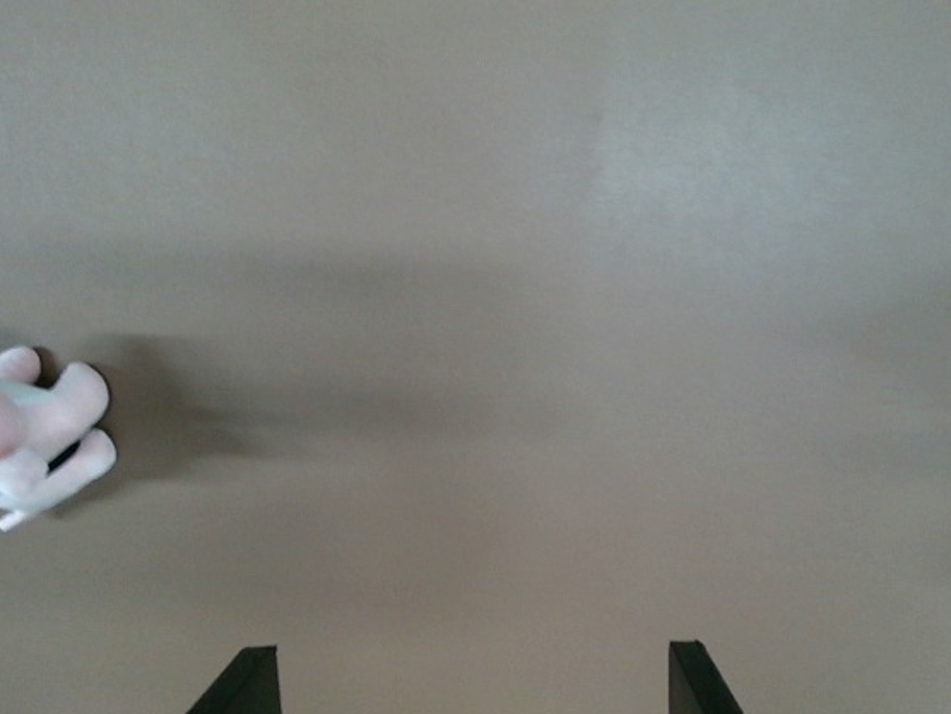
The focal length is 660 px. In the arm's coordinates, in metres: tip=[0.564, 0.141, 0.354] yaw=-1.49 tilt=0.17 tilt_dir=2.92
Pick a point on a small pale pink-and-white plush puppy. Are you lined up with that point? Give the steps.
Small pale pink-and-white plush puppy: at (23, 423)
Going straight down, the gripper lands at: (523, 364)
Offset right in the image ≈ -0.335 m
Offset up in the image ≈ -0.022 m
Image right, in the arm's axes = (cos(yaw), sin(yaw)) = (cos(-1.49), sin(-1.49)) = (0.081, -0.997)
Image up, in the arm's axes = (-sin(yaw), cos(yaw)) = (0.997, 0.081)
Move = offset right × image right + offset up × image up = -0.335 × (0.081, -0.997) + (-0.022) × (0.997, 0.081) = (-0.049, 0.332) m
Target = tip + move = (0.564, 0.141) + (-0.049, 0.332) = (0.515, 0.473) m
Distance to move = √((-0.049)² + 0.332²) = 0.336 m
Lined up (within 0.02 m)? 0.336 ≥ 0.02, so no
